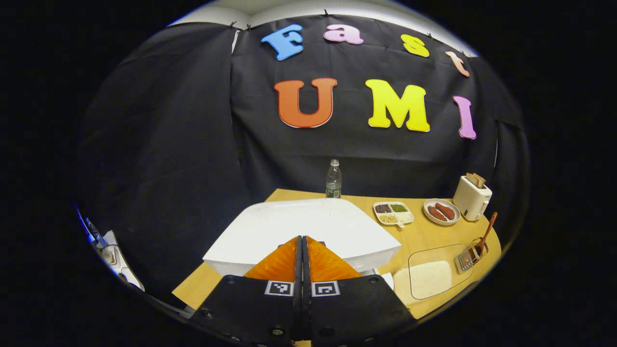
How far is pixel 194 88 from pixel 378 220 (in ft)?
3.35

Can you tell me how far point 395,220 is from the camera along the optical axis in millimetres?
462

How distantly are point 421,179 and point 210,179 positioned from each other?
1.09 metres

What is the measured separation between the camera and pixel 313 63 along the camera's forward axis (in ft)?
1.87

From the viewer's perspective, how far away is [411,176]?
67.6 centimetres

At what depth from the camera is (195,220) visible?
1.912 feet

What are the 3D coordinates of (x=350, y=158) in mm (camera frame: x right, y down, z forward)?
(206, -92, 712)

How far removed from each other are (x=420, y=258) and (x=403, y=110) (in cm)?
70.6

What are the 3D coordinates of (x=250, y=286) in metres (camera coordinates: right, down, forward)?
(-0.032, 0.072, 0.060)

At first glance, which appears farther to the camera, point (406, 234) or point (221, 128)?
point (221, 128)

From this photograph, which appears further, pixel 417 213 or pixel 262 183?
pixel 262 183

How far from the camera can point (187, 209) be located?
54.8cm

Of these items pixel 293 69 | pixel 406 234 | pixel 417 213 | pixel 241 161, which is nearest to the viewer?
pixel 406 234

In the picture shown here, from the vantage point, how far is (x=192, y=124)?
1.684 ft

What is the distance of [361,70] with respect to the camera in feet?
1.78

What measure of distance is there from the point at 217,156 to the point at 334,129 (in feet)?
1.94

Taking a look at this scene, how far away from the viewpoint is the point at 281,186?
83.1 centimetres
